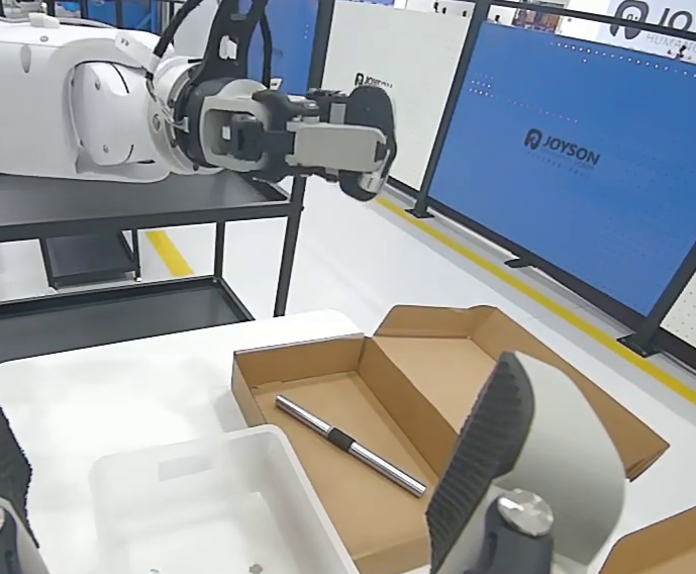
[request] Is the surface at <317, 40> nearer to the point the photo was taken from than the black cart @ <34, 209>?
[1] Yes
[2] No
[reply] [2] No
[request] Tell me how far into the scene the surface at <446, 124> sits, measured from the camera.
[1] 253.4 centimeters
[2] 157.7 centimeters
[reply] [1] 253.4 centimeters
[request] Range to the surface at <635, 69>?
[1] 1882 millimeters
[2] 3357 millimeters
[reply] [1] 1882 millimeters
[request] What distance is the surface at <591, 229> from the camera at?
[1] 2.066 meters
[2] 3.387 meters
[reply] [1] 2.066 meters
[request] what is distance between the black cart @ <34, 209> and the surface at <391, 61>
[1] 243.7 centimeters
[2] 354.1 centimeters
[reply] [1] 243.7 centimeters
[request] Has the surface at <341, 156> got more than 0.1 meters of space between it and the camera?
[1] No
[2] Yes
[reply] [2] Yes
